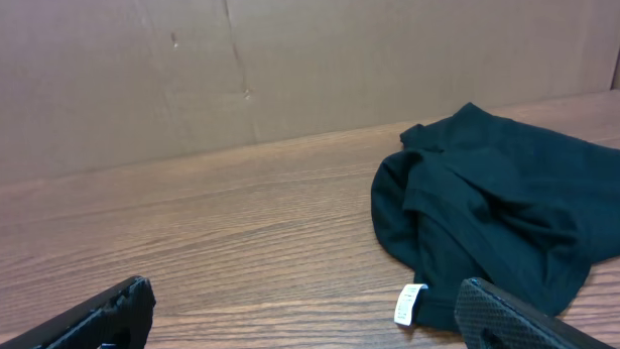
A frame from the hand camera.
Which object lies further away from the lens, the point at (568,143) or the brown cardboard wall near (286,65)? brown cardboard wall near (286,65)
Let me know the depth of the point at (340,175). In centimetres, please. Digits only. 49
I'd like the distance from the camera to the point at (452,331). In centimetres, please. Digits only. 25
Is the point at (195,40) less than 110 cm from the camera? yes
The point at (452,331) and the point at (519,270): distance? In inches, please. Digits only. 3
